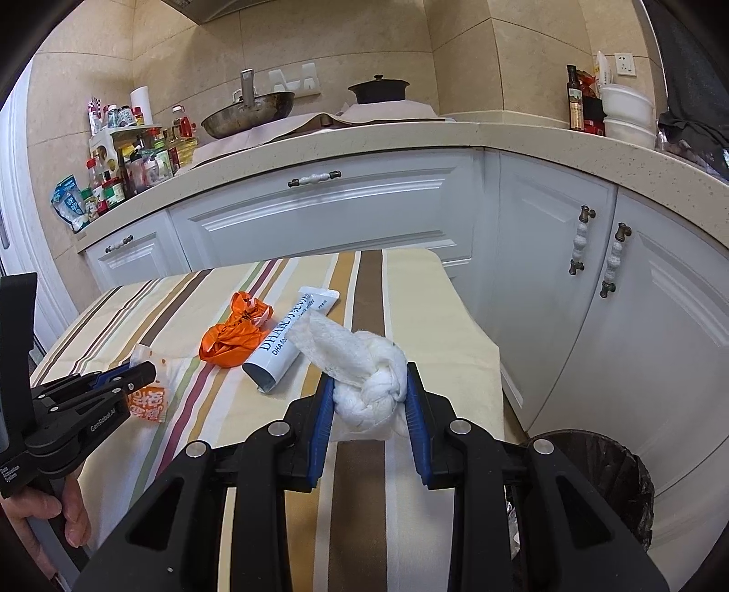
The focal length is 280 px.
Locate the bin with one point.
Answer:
[634,474]

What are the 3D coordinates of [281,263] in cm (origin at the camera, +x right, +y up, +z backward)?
(-12.7, 6.2, -39.1)

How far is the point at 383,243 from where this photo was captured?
68.5 cm

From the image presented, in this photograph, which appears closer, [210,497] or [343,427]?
[210,497]

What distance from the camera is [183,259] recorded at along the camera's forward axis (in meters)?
0.620

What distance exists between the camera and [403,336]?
23.4cm

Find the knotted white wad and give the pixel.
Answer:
(369, 387)

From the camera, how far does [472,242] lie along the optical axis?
719 mm

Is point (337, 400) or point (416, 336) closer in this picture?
point (337, 400)

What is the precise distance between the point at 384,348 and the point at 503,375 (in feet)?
2.427

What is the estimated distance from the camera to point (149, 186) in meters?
0.581

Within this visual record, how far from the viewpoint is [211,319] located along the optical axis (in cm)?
29.3

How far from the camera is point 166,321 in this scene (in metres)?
0.304

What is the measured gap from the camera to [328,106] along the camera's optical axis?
89.6cm

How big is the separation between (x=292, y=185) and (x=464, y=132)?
411 mm

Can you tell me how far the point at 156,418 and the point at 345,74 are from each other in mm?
1211

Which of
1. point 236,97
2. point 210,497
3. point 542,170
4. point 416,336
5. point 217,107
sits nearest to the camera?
point 210,497

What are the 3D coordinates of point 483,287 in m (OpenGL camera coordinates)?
(0.340, 0.058, -0.778)

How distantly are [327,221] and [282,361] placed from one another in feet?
1.645
